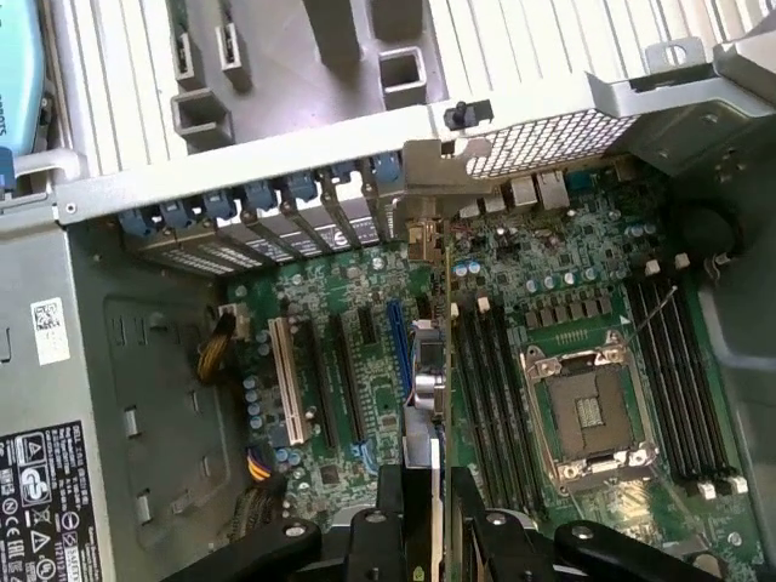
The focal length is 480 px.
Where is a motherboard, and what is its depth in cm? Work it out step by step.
Position in the image: (588, 409)
Endpoints: (256, 461), (716, 365)
Size in the image = sqrt((716 - 256)^2 + (461 - 365)^2) = 470 px
Real size ≈ 31.3 cm
Distance from the camera = focal length * real size / size in the image = 480 * 31.3 / 470 = 32.0 cm
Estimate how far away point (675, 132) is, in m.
0.247
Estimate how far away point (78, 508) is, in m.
0.188
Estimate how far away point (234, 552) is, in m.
0.084
